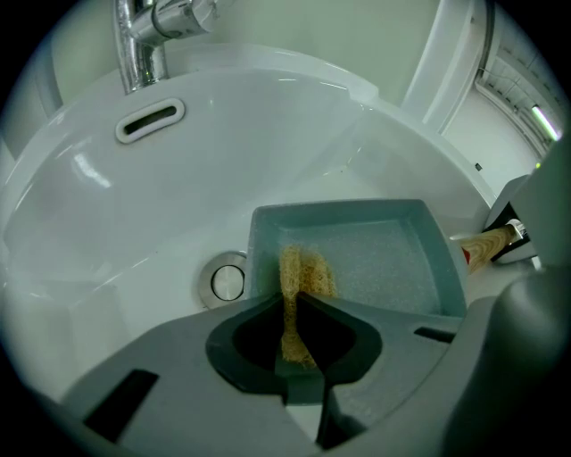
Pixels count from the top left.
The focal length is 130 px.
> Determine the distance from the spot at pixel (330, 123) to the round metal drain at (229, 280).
about 233 mm
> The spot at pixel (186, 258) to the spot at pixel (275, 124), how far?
about 169 mm
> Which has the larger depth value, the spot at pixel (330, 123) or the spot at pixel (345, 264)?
the spot at pixel (330, 123)
